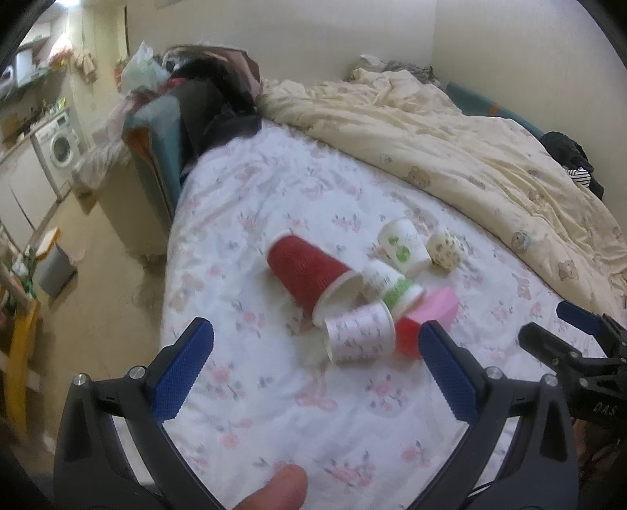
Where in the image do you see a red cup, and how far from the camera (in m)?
(310, 273), 0.282 m

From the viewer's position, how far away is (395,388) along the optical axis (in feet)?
0.839

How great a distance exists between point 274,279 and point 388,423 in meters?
0.254

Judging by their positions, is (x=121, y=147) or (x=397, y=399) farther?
(x=121, y=147)

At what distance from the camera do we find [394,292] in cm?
28.6

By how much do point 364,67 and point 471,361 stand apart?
1.667m

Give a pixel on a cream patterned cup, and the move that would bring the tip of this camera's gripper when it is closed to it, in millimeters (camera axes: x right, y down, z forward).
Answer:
(447,249), offset (220, -38, 229)

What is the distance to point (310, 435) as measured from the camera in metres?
0.210

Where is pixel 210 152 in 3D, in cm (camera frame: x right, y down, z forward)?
(-27.7, -26.3, 56.2)

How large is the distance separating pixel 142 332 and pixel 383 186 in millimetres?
964

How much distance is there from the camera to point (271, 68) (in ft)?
3.605

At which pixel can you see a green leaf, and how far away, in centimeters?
[404, 245], 35.4 centimeters

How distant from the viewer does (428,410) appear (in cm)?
22.9

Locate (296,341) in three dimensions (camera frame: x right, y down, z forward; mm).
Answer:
(-23, 114, 292)

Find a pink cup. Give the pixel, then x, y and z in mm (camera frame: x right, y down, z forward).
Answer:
[431,314], at (143, 77, 265)

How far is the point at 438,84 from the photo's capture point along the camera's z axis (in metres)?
1.200

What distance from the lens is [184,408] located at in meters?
0.202

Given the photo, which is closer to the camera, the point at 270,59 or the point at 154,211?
the point at 154,211

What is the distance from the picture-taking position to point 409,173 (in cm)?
52.5

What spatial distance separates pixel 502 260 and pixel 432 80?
1483 millimetres

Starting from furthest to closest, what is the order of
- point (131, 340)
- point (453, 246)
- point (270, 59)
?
point (270, 59), point (131, 340), point (453, 246)
